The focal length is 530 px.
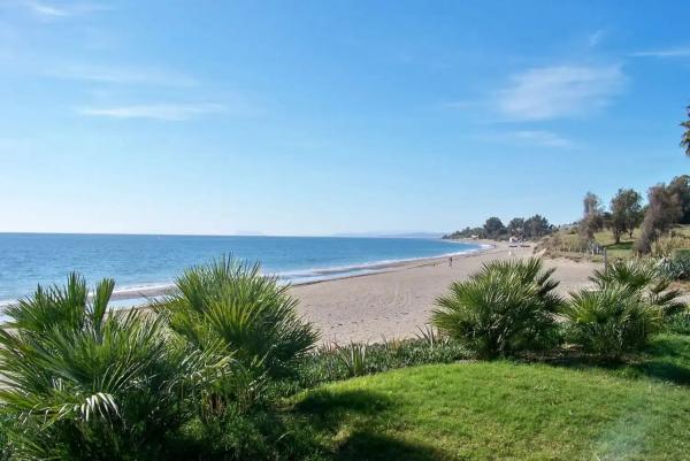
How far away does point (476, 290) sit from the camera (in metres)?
8.35

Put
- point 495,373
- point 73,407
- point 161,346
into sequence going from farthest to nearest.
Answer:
1. point 495,373
2. point 161,346
3. point 73,407

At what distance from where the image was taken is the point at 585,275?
33.4 meters

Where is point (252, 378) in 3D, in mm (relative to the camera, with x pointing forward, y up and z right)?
(4902, -1377, -859)

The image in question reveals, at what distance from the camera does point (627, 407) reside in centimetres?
588

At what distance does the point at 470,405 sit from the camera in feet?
18.9

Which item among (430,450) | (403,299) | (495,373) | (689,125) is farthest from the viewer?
(689,125)

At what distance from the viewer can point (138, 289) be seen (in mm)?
34219

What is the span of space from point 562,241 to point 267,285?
66.6 m

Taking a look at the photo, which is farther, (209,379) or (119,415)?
(209,379)

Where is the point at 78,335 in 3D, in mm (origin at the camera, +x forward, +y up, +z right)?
(3732, -739, -1881)

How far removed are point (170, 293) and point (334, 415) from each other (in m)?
2.21

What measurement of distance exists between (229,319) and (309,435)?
129cm

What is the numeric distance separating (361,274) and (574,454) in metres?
39.7

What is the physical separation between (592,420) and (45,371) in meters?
5.05

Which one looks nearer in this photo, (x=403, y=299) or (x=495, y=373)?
(x=495, y=373)

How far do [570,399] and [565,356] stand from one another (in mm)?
3042

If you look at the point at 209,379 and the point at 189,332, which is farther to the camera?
the point at 189,332

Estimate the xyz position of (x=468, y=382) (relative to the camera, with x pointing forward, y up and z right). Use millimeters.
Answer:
(6543, -1880, 1531)

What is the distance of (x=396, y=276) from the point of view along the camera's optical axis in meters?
40.5

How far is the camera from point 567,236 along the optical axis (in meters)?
76.8

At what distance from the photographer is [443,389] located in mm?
6262

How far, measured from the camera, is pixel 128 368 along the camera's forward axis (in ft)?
11.4
